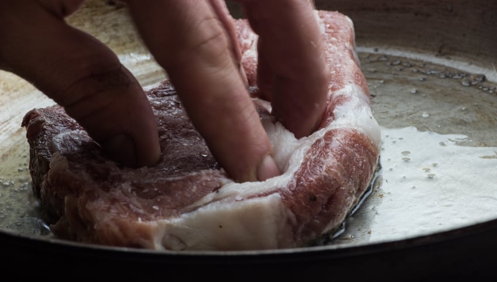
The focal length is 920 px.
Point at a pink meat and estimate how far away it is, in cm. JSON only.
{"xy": [201, 181], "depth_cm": 33.3}
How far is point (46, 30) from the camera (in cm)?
31.4
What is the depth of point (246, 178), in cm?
33.0
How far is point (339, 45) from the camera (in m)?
0.420
